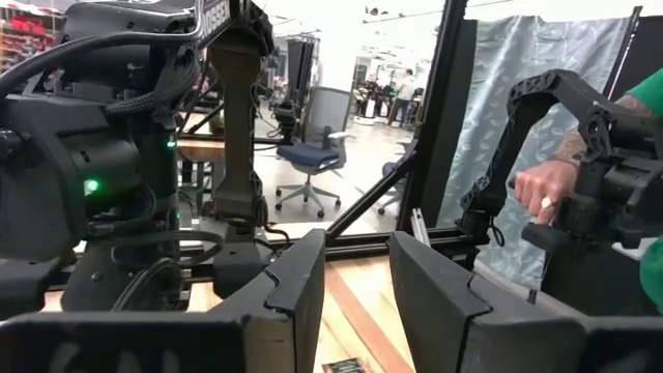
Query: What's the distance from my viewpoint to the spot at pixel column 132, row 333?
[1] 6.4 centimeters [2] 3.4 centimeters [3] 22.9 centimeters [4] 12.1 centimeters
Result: 2
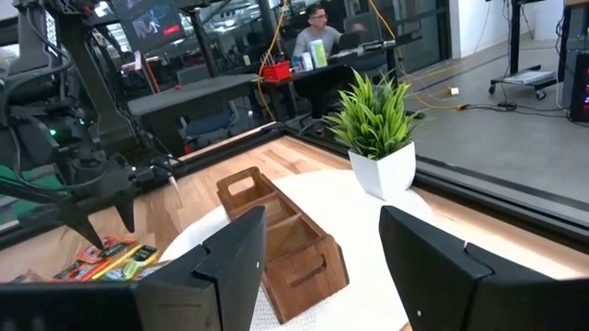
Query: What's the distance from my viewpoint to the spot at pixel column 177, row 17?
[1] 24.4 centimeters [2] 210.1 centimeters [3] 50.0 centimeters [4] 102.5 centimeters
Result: 4
